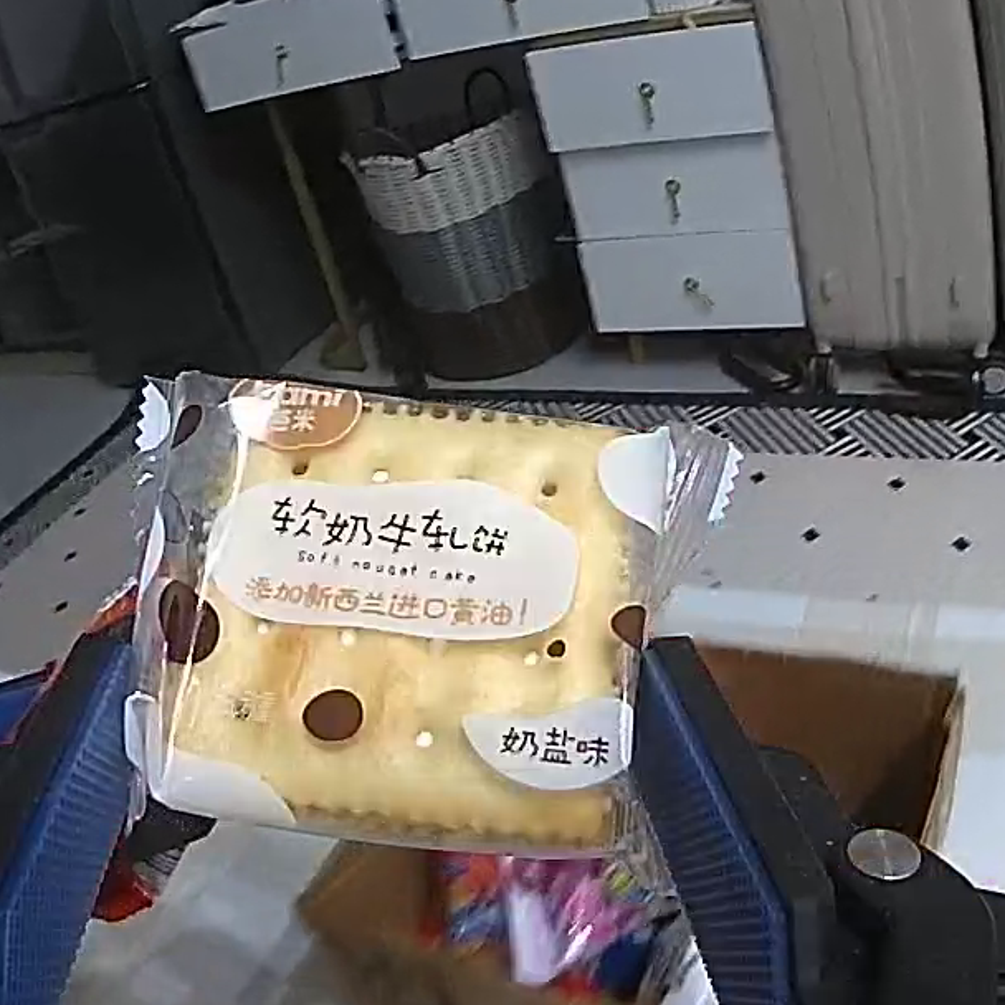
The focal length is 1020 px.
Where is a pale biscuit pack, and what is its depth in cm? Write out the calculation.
Position in the image: (397, 609)
Edges: (142, 591), (640, 643)
Span in pixels = sqrt((640 - 142)**2 + (643 - 591)**2) = 501 px
Physical span ~ 5.7 cm
Depth = focal length * physical span / span in pixels = 1020 * 5.7 / 501 = 11.6 cm
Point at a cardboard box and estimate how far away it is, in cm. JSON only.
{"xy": [883, 728], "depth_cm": 33.4}
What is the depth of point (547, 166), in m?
1.76
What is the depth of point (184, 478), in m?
0.12
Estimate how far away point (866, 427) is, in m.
1.38
